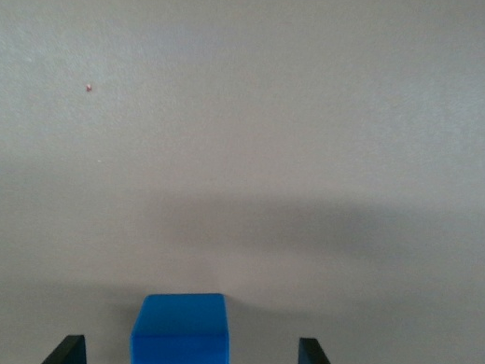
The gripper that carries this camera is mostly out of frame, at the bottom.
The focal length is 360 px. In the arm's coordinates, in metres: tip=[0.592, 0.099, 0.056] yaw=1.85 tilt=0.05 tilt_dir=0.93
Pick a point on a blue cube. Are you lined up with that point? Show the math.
Blue cube: at (181, 356)
Spot straight below the gripper: (196, 330)
Error right in the image ≈ -0.008 m
Error up in the image ≈ -0.011 m
Image right, in the arm's axes = (cos(yaw), sin(yaw)) = (cos(1.85), sin(1.85)) = (-0.276, 0.961)
Image up, in the arm's axes = (-sin(yaw), cos(yaw)) = (-0.961, -0.276)
Move = error right * image right + error up * image up = -0.008 * (-0.276, 0.961) + (-0.011) * (-0.961, -0.276) = (0.013, -0.005) m
Target = tip + move = (0.592, 0.099) + (0.013, -0.005) = (0.605, 0.094) m
Length of the move = sqrt(0.013^2 + (-0.005)^2) = 0.014 m
Lined up (within 0.02 m)? 0.014 < 0.02, so yes
